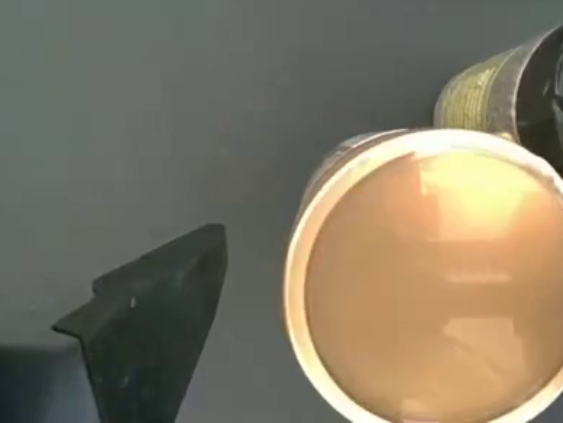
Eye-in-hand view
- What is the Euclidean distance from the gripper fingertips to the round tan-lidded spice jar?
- 2.8 centimeters
